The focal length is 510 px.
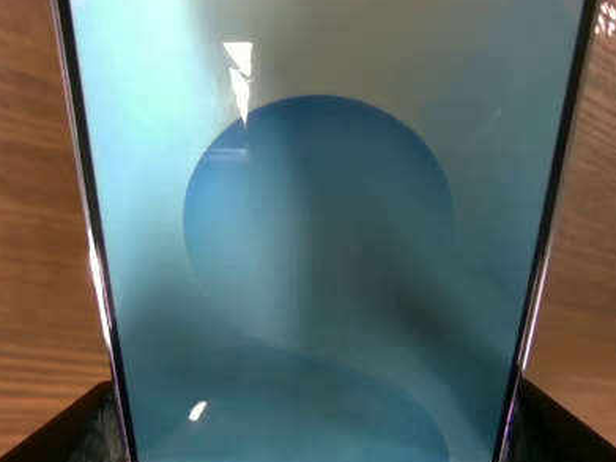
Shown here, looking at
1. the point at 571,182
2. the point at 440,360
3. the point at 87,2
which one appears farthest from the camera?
the point at 571,182

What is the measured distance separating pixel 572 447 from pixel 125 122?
7.5 centimetres

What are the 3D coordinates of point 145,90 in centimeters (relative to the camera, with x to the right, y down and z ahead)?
(-2.3, -2.0, 7.1)

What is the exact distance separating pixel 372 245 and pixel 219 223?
2.4 cm

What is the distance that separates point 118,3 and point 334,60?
30 mm

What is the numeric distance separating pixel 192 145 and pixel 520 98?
0.159 feet

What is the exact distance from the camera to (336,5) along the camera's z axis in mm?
68

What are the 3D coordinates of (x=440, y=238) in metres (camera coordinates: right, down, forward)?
(0.021, 0.001, 0.080)

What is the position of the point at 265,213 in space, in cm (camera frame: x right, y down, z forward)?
(-0.6, -0.3, 7.7)

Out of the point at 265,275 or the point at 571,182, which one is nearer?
the point at 265,275

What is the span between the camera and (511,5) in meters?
0.070

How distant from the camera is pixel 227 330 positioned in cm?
8.4

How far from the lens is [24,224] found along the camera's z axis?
0.105 m

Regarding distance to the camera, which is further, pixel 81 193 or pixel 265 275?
pixel 81 193

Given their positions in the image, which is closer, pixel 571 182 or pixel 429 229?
pixel 429 229

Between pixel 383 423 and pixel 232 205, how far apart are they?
0.047 meters

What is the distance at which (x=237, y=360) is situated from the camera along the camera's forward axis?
8.6 cm

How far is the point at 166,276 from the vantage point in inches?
3.16

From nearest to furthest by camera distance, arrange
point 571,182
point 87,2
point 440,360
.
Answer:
point 87,2, point 440,360, point 571,182

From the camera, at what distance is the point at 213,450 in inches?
3.61

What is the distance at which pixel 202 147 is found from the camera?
7.4 cm

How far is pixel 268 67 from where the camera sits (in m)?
0.070
